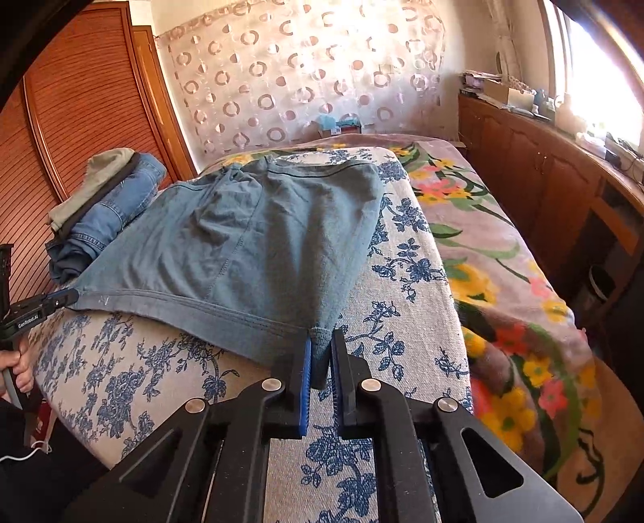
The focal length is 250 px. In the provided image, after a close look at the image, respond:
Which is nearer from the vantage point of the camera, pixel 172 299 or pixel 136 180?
pixel 172 299

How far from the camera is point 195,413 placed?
6.3 cm

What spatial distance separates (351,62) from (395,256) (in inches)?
80.00

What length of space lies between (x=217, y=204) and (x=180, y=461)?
295 millimetres

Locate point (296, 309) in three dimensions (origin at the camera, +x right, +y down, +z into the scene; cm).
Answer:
(-1.6, 2.3, 16.2)

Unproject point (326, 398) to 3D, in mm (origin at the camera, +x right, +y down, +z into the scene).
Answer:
(3, 71, 129)

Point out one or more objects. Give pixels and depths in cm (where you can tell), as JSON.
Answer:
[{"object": "wooden wardrobe", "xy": [81, 113]}, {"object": "pants", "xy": [258, 246], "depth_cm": 22.0}]

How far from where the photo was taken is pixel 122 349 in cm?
16.3

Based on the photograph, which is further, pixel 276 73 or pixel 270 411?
pixel 276 73

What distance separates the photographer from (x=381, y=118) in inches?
67.00

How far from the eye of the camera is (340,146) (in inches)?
47.17

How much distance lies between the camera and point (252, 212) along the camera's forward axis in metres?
0.26

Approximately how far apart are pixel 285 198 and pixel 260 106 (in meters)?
2.00

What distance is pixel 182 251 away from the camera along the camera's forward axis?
24.3 centimetres

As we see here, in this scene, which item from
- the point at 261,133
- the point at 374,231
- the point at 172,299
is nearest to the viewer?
the point at 172,299

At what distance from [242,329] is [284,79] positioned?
211.8cm

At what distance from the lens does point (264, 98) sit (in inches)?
65.05

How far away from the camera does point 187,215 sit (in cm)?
30.1
